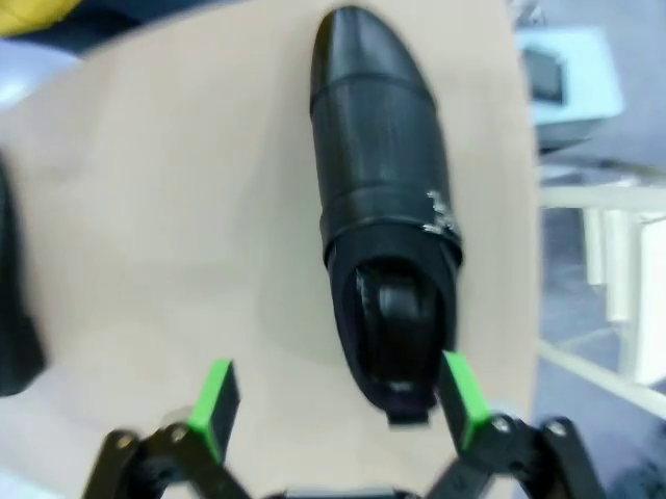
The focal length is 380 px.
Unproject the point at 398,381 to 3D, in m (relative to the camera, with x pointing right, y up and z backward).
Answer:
(0.036, -0.070, -0.202)

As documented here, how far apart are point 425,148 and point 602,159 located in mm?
1195

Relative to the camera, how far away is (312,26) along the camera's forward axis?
24.7 cm

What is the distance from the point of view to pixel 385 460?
32.5 centimetres

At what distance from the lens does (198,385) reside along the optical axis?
32.5 cm

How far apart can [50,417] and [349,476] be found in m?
0.40

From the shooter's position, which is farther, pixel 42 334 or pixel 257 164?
pixel 42 334

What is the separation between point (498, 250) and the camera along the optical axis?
271mm

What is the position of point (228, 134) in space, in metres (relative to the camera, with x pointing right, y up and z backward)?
(-0.080, 0.093, -0.271)

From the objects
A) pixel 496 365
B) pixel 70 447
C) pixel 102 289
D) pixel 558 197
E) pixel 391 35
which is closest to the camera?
pixel 391 35

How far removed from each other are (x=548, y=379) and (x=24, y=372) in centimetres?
154.5

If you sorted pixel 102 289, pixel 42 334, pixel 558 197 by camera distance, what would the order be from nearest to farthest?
1. pixel 102 289
2. pixel 42 334
3. pixel 558 197

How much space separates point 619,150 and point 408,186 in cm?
127.6

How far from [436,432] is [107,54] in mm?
458

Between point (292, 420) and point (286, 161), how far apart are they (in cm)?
22.6

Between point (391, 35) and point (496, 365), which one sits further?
point (496, 365)

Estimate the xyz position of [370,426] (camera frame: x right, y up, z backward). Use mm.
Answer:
(34, -154, -317)

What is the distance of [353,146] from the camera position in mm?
208

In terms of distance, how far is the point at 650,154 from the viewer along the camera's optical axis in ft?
3.23

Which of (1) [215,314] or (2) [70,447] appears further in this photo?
(2) [70,447]

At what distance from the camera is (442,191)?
21.2cm

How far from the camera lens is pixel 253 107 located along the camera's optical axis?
265 millimetres

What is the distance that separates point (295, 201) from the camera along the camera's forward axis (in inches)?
10.93
